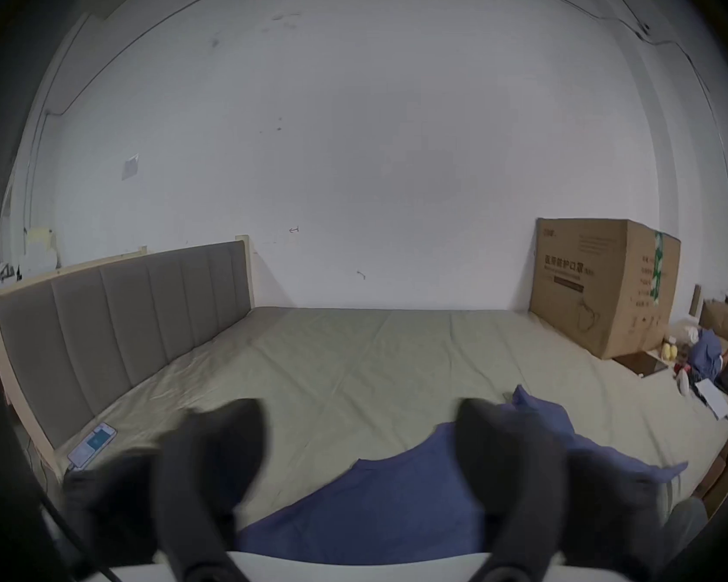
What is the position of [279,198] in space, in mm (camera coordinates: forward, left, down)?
(1130, 420, -465)

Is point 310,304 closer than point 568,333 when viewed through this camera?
No

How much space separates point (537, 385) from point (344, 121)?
4.324ft

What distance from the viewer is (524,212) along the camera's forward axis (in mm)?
1062

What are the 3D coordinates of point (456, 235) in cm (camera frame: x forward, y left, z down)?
(112.2, -45.1, -26.9)

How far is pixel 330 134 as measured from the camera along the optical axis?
103.8cm

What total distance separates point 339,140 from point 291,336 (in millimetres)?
928

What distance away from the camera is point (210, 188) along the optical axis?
112.4 centimetres

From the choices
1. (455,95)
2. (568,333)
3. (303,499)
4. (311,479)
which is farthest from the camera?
(455,95)

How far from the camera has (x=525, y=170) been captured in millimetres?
1000

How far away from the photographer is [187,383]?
1.751ft

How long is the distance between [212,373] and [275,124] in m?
1.185

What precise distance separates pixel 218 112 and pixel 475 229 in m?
1.579

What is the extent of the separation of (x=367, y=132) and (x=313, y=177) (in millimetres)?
340

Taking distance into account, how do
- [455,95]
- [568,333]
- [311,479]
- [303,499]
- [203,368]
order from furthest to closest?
1. [455,95]
2. [568,333]
3. [203,368]
4. [311,479]
5. [303,499]

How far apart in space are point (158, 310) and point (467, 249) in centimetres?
129.8

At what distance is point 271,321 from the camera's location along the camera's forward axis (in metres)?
1.026

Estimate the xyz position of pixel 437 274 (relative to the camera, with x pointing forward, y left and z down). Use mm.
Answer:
(1173, -362, -83)

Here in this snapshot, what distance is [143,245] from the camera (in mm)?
1229

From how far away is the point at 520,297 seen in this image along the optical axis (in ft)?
3.852

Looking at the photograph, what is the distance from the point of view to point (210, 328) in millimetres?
853

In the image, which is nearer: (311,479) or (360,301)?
(311,479)

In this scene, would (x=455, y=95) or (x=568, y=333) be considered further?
(x=455, y=95)
